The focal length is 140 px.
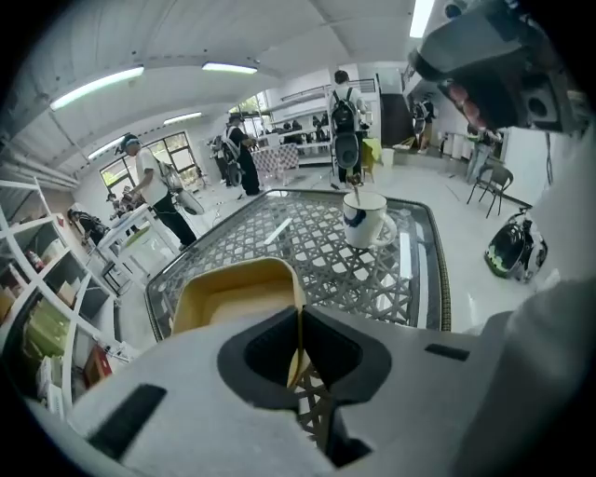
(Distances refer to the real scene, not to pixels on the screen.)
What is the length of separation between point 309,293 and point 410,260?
0.680 ft

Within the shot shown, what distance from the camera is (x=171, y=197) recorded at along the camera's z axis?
1.232m

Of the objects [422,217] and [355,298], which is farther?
[422,217]

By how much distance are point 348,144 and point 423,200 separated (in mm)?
1287

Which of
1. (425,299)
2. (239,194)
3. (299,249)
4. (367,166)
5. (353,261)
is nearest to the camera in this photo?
(425,299)

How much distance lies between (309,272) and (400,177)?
3102 millimetres

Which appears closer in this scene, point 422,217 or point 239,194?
point 422,217

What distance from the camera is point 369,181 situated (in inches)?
90.37

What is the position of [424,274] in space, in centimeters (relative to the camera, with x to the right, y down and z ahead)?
(22.8, 6.6, 20.3)

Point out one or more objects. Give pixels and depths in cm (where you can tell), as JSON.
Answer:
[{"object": "lattice table", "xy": [299, 243], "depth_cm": 32.9}, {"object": "container", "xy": [233, 293]}, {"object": "mug", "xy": [364, 219], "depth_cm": 21.4}]

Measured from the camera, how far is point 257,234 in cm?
38.5

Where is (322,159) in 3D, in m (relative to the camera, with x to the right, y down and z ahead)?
(0.656, -2.199, 3.609)

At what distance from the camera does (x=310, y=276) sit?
0.254m

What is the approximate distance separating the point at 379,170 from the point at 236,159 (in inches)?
118.14

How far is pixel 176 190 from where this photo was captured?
1.283 meters

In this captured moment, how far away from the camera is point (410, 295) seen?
18.3 cm

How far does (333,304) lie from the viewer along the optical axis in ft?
0.670

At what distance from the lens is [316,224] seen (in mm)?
379
